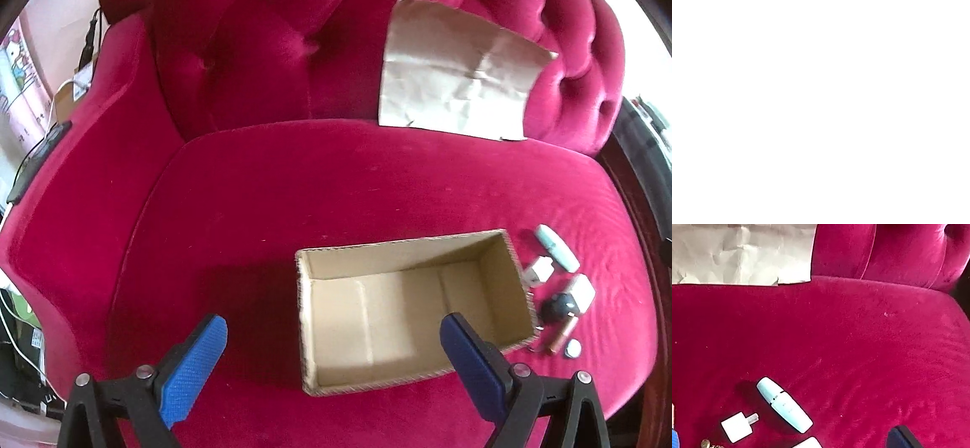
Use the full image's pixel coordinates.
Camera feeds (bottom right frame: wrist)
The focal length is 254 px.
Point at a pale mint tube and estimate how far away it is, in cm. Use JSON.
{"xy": [785, 404], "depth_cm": 31.6}
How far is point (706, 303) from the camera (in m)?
0.43
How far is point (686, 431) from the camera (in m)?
0.30
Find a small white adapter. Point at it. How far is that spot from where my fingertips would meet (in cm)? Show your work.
Where the fingertips would meet: at (788, 426), depth ≈ 12.9 cm
Small white adapter: at (737, 427), depth ≈ 29.6 cm
Forward = object depth − fingertip depth = 29.6 − 12.9 = 16.7 cm
Right of the fingertips ≈ -5.9 cm
Down from the fingertips ≈ 4.9 cm
Distance = √(forward² + right² + down²) = √(16.7² + (-5.9)² + 4.9²) = 18.4 cm
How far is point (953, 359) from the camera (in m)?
0.40
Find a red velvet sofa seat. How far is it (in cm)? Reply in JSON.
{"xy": [851, 357], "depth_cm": 38.6}
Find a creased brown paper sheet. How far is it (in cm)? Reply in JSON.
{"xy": [736, 227], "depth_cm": 40.9}
